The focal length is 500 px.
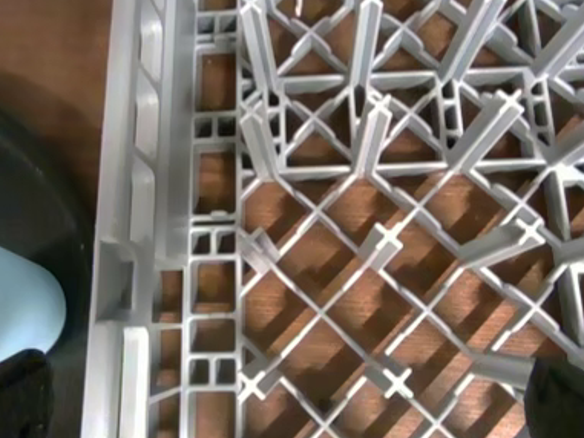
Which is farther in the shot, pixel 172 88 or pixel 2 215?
pixel 2 215

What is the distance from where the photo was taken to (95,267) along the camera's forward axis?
0.187 metres

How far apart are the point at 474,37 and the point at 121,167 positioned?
179 mm

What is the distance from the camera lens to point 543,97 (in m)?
0.279

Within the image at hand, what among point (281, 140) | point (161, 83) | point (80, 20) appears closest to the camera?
point (161, 83)

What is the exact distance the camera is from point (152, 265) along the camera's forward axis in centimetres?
22.4

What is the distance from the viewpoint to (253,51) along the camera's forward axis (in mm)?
244

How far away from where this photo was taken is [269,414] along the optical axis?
268 millimetres

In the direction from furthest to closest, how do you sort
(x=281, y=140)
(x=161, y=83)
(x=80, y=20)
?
(x=80, y=20)
(x=281, y=140)
(x=161, y=83)

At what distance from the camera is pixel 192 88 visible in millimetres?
290

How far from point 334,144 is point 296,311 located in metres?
0.095

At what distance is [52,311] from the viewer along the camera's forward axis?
0.269m

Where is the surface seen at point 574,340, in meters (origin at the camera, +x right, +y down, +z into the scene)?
(0.143, 0.062, 0.256)

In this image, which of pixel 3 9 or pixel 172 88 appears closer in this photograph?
pixel 172 88

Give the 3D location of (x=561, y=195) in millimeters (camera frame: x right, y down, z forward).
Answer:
(145, -13, 268)

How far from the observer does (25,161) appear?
11.88 inches

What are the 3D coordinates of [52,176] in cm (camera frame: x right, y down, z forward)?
(-14.0, -2.5, 28.8)

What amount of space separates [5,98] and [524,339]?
34.5 cm

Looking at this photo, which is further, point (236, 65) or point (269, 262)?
point (236, 65)

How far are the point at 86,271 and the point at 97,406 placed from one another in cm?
12.1

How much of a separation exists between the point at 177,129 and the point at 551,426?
0.218 meters

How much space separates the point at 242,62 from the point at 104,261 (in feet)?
0.531

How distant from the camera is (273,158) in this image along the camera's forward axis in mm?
254
